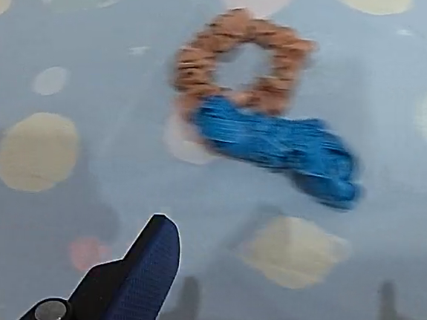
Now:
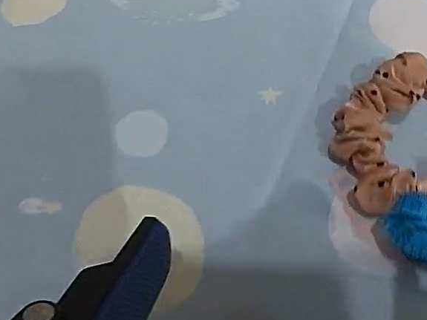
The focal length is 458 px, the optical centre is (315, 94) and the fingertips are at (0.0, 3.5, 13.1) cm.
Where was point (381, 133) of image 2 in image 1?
[204, 63]
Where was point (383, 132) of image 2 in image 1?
[206, 63]
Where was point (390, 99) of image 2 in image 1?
[218, 41]
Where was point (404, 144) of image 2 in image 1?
[230, 75]
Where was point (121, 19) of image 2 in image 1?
[46, 11]
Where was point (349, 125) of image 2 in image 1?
[181, 59]
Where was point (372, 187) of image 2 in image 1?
[191, 98]
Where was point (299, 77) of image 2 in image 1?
[161, 36]
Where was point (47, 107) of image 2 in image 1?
out of view
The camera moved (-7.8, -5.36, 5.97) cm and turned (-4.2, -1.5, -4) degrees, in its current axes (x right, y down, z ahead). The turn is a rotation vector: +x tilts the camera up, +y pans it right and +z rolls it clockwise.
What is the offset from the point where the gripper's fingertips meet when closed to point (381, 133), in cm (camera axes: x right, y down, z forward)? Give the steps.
Match in image 1: (204, 63)
Lens distortion: small
Corrected for the turn = (204, 63) rotated by (4.2, 1.5, 4) degrees = (219, 22)
Parallax in x = 219 - 381 = -162 px
Pixels from centre = 219 - 315 = -96 px
Depth = (focal length * move right - pixels from centre * move ahead) / parallax = (458 * (-7.8) - (-96) * 5.97) / (-162) = (-3572.4 - (-573.12)) / (-162) = -2999.28 / (-162) = 18.5 cm
Right of the camera = (x - centre x) * depth / focal length = (381 - 315) * 18.5 / 458 = 2.7 cm
Down from the camera = (y - centre y) * depth / focal length = (133 - 94) * 18.5 / 458 = 1.6 cm
From the fingertips = (right, down, depth) - fingertips = (2.7, 1.6, 18.5) - (0.0, 3.5, 13.1) = (2.7, -1.9, 5.4) cm
Between the fingers? no
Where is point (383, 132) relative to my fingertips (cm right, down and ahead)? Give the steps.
Match in image 1: (206, 63)
Lens distortion: small
Corrected for the turn = (206, 63) rotated by (4.2, 1.5, 4) degrees = (221, 22)
Parallax in x = 221 - 383 = -162 px
Pixels from centre = 221 - 315 = -94 px
Depth = (focal length * move right - pixels from centre * move ahead) / parallax = (458 * (-7.8) - (-94) * 5.97) / (-162) = (-3572.4 - (-561.18)) / (-162) = -3011.22 / (-162) = 18.6 cm
Right of the camera = (x - centre x) * depth / focal length = (383 - 315) * 18.6 / 458 = 2.8 cm
Down from the camera = (y - centre y) * depth / focal length = (132 - 94) * 18.6 / 458 = 1.5 cm
From the fingertips = (right, down, depth) - fingertips = (2.8, 1.5, 18.6) - (0.0, 3.5, 13.1) = (2.8, -2.0, 5.5) cm
Between the fingers? no
